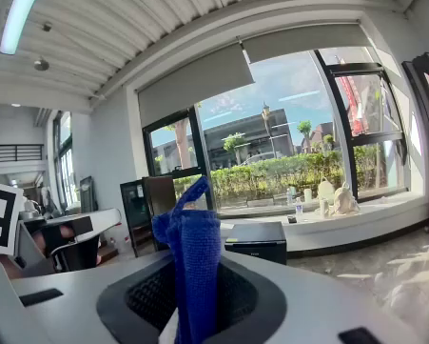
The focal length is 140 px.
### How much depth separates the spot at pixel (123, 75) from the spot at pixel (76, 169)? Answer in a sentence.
In this image, the spot at pixel (76, 169) is behind the spot at pixel (123, 75) by roughly 0.81 m.

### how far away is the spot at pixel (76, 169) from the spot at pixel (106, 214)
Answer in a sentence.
A straight line from the spot at pixel (106, 214) to the spot at pixel (76, 169) would be 3.96 m long.

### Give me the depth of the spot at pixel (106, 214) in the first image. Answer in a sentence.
The camera sees the spot at pixel (106, 214) in the first image at a depth of 0.16 m.

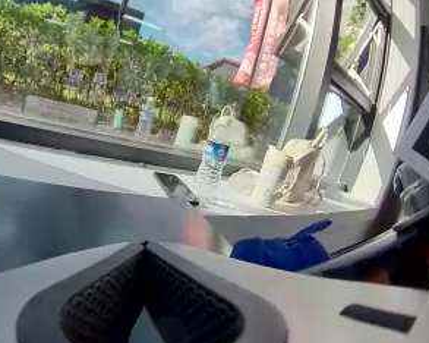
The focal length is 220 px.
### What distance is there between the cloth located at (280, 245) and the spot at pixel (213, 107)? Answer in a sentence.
A string stretched from the cloth located at (280, 245) to the spot at pixel (213, 107) would measure 0.81 m.

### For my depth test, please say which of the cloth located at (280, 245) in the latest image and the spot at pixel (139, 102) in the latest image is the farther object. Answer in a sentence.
Of the cloth located at (280, 245) in the latest image and the spot at pixel (139, 102) in the latest image, the more remote from the camera is the spot at pixel (139, 102) in the latest image.

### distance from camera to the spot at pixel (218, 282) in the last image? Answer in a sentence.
From the lens, the spot at pixel (218, 282) in the last image is about 0.08 m away.

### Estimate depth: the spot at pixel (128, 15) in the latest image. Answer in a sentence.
From where the picture was taken, the spot at pixel (128, 15) in the latest image is about 0.58 m away.

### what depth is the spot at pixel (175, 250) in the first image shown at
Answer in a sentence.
The camera depth at the spot at pixel (175, 250) in the first image shown is 0.08 m.

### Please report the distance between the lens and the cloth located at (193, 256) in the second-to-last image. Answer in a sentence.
From the lens, the cloth located at (193, 256) in the second-to-last image is about 0.08 m away.

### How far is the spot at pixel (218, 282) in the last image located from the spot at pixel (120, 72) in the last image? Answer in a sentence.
The distance separating the spot at pixel (218, 282) in the last image and the spot at pixel (120, 72) in the last image is roughly 0.74 m.

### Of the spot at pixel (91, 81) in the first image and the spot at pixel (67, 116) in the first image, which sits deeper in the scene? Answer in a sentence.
Of the spot at pixel (91, 81) in the first image and the spot at pixel (67, 116) in the first image, the more distant from the viewpoint is the spot at pixel (67, 116) in the first image.

